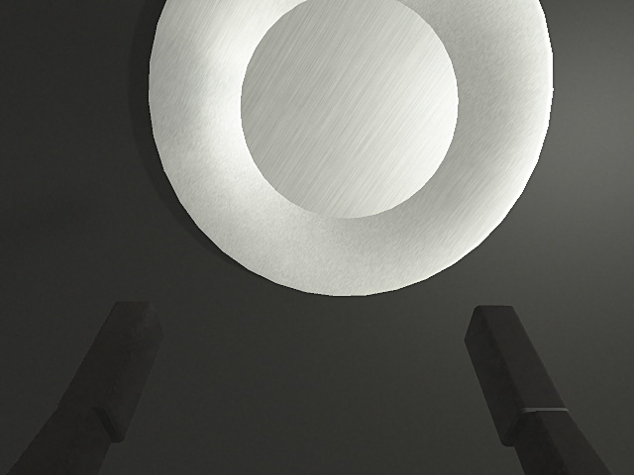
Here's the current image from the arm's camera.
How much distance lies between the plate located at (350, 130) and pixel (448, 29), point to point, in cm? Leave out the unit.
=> 7.7
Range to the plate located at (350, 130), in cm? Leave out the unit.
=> 25.0
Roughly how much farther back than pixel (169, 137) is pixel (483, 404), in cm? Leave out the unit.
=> 7.8
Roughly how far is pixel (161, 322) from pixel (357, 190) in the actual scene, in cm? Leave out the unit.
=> 16.4
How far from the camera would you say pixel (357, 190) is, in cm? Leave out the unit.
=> 26.1
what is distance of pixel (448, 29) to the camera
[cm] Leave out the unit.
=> 23.2
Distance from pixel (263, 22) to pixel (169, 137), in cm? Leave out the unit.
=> 8.3
